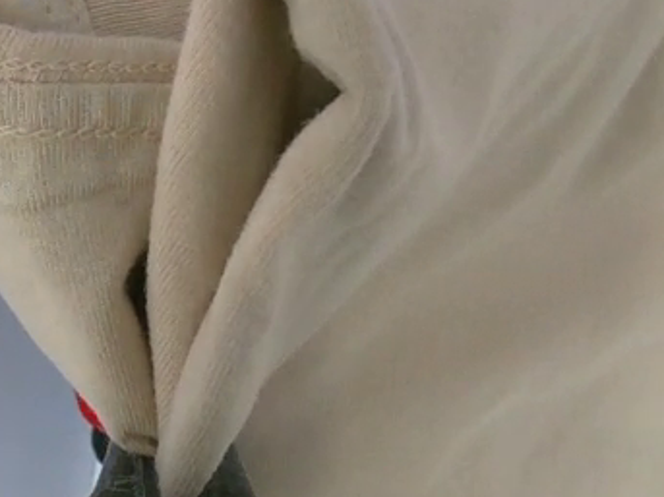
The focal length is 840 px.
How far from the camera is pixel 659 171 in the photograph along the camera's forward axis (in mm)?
229

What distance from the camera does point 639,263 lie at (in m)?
0.229

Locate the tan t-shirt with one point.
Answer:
[477,258]

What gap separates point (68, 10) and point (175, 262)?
1.43 inches

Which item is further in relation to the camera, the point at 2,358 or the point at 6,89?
the point at 2,358

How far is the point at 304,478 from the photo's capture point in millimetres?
162

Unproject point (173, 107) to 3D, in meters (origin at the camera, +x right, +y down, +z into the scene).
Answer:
(-0.021, -0.019, 0.112)

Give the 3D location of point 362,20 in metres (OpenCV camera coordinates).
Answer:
(0.003, -0.030, 0.118)

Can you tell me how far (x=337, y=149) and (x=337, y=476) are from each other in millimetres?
78

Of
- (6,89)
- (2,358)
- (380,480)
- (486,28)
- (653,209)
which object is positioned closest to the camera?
(6,89)

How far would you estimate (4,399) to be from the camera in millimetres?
447

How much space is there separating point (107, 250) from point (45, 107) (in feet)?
0.069

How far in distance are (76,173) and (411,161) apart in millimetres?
51

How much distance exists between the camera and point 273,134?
4.84 inches

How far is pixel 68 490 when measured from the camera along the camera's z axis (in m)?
0.491

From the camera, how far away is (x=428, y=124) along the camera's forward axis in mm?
135

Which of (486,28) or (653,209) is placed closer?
(486,28)

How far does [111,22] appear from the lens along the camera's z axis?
11.3 cm
